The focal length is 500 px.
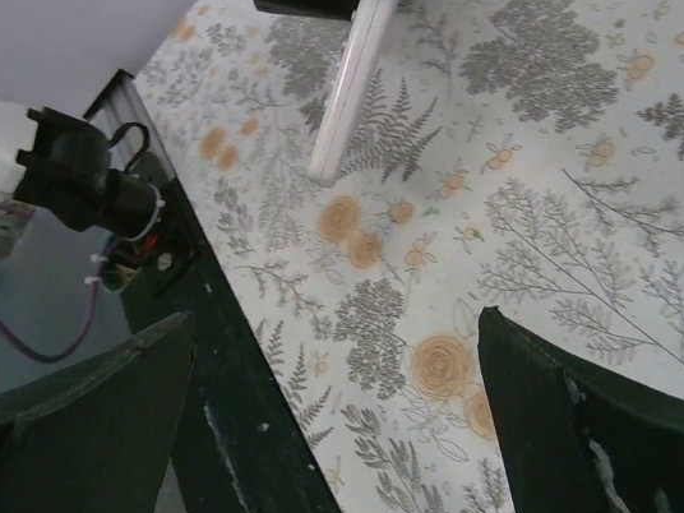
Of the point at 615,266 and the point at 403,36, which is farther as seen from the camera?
the point at 403,36

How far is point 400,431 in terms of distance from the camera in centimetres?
31.1

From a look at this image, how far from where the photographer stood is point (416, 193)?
1.194 feet

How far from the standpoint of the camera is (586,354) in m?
0.267

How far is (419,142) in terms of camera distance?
0.379 meters

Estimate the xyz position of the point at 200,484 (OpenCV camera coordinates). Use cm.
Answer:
(-10.9, 17.7, 38.6)

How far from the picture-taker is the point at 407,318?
33.5 cm

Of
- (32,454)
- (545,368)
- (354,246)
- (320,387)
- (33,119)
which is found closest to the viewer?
(32,454)

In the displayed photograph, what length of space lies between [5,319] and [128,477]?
2.359 feet

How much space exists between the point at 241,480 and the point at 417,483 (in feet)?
0.470

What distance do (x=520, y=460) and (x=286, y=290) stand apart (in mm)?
302

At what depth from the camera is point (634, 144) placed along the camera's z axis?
11.38 inches

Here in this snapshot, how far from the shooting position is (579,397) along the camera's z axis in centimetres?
8.6

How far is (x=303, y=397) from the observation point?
36.0 centimetres

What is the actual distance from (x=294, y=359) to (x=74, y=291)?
1.201 ft

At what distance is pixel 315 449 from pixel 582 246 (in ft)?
0.702

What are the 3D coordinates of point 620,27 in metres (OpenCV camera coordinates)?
(0.179, -0.147, 0.318)

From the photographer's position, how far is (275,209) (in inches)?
17.49

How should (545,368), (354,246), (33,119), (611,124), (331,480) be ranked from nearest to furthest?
(545,368) → (611,124) → (331,480) → (354,246) → (33,119)

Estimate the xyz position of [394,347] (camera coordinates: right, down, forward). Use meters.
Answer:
(0.035, 0.060, 0.332)

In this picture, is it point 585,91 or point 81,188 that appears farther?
point 81,188

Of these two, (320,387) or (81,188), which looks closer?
(320,387)

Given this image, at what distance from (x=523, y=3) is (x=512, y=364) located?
340 millimetres
